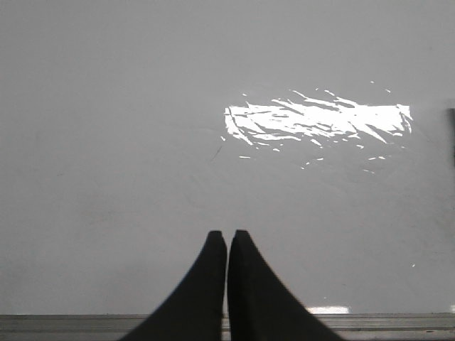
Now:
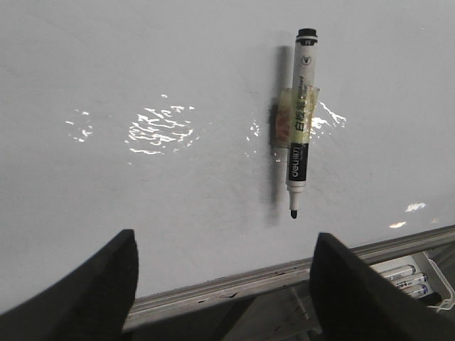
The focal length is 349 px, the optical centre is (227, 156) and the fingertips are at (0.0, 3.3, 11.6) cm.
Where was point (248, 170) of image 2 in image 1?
[447, 205]
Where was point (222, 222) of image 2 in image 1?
[433, 253]
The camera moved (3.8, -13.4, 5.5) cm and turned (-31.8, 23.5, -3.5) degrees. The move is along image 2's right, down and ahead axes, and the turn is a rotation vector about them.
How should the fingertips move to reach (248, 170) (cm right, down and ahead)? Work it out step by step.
In image 1: (447, 205)
Lens distortion: small
With the camera's turn undone = (447, 205) rotated by (31.8, -23.5, 3.5) degrees = (289, 16)
Parallax in y = 16 - 170 = -154 px
Pixels from centre = 16 - 156 = -140 px
Depth = (focal length * move down - pixels from centre * move ahead) / parallax = (349 * (-13.4) - (-140) * 5.5) / (-154) = (-4676.6 - (-770)) / (-154) = -3906.6 / (-154) = 25.4 cm
Right of the camera = (x - centre x) * depth / focal length = (248 - 227) * 25.4 / 349 = 1.5 cm
Down from the camera = (y - centre y) * depth / focal length = (170 - 156) * 25.4 / 349 = 1.0 cm
Offset = (right, down, depth) - fingertips = (1.5, 1.0, 25.4) - (0.0, 3.3, 11.6) = (1.5, -2.3, 13.8) cm
If I closed now, would that point be between the fingertips? no
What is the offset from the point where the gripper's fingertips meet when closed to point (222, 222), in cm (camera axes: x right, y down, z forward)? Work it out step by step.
In image 1: (433, 253)
Lens distortion: small
With the camera's turn undone = (433, 253) rotated by (31.8, -23.5, 3.5) degrees = (268, 59)
Parallax in y = 59 - 222 = -163 px
Pixels from centre = 59 - 156 = -97 px
Depth = (focal length * move down - pixels from centre * move ahead) / parallax = (349 * (-13.4) - (-97) * 5.5) / (-163) = (-4676.6 - (-533.5)) / (-163) = -4143.1 / (-163) = 25.4 cm
Right of the camera = (x - centre x) * depth / focal length = (222 - 227) * 25.4 / 349 = -0.4 cm
Down from the camera = (y - centre y) * depth / focal length = (222 - 156) * 25.4 / 349 = 4.8 cm
Offset = (right, down, depth) - fingertips = (-0.4, 4.8, 25.4) - (0.0, 3.3, 11.6) = (-0.4, 1.5, 13.8) cm
If I closed now, would that point be between the fingertips? no
